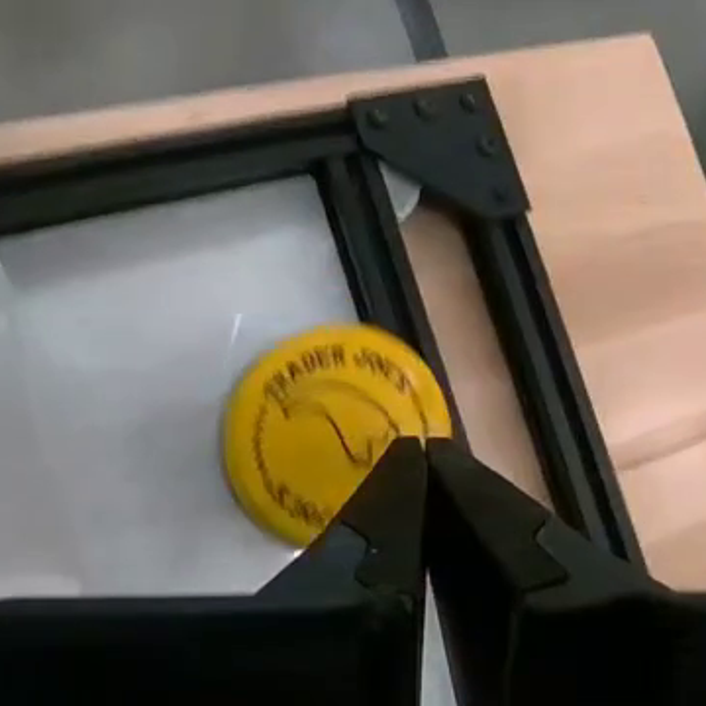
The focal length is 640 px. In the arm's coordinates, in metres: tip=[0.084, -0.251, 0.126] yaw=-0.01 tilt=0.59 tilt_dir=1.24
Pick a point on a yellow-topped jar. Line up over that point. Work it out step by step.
Yellow-topped jar: at (330, 432)
Where the gripper would land: (332, 475)
Gap right in the image: about -0.001 m
Gap up in the image: about 0.014 m
Image right, in the arm's axes = (cos(yaw), sin(yaw)) = (cos(-0.01), sin(-0.01)) = (1.000, -0.010)
Image up, in the arm's axes = (-sin(yaw), cos(yaw)) = (0.010, 1.000)
Move = gap right * image right + gap up * image up = -0.001 * (1.000, -0.010) + 0.014 * (0.010, 1.000) = (-0.001, 0.014) m
Target = tip + move = (0.084, -0.251) + (-0.001, 0.014) = (0.083, -0.237) m
Distance to move = sqrt((-0.001)^2 + 0.014^2) = 0.014 m
Already lined up (within 0.02 m)? 0.014 < 0.02, so yes
